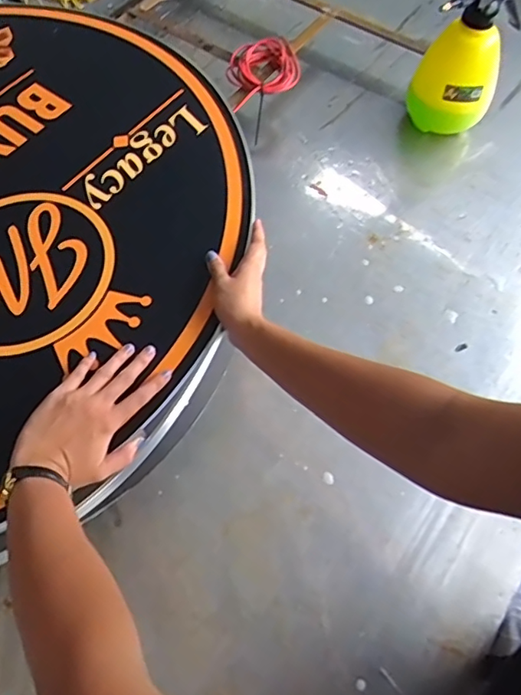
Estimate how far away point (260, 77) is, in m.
0.928
